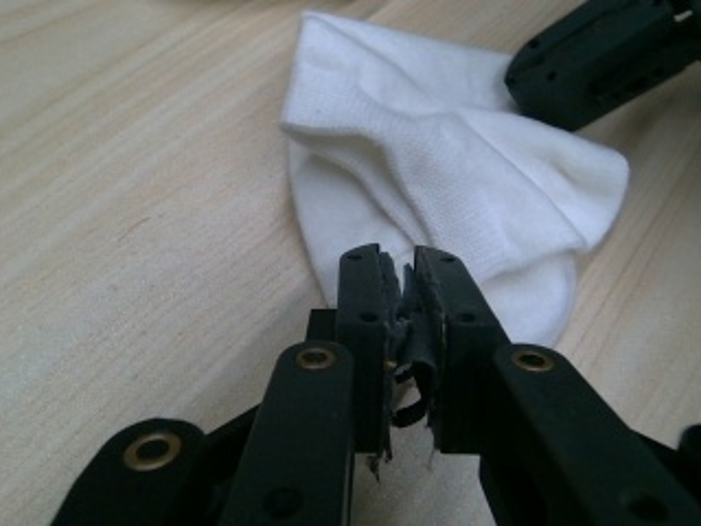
Work out how far the surface at column 502, row 145 is from the camera's viewpoint. Reply in plain English.
=> In camera coordinates, the surface at column 502, row 145 has a depth of 11.7 centimeters.
how far away is the surface at column 93, row 156 from the surface at column 176, row 257
Reply in plain English.
=> Between the surface at column 176, row 257 and the surface at column 93, row 156, the distance is 3.7 centimeters.
What's the camera's distance to the surface at column 66, row 443? Reply in plain English.
=> The surface at column 66, row 443 lies at roughly 9.5 centimeters from the camera.
How much distance lies between the surface at column 163, row 25 and the surface at column 198, row 198, point to point? Reply in plain English.
=> Between the surface at column 163, row 25 and the surface at column 198, row 198, the distance is 6.5 centimeters.
The surface at column 93, row 156 is it farther from camera than the surface at column 163, row 25? Reply YES or NO.
=> NO.
Camera distance of the surface at column 176, row 257? Reply in plain English.
=> In this image, the depth of the surface at column 176, row 257 is roughly 11.5 centimeters.
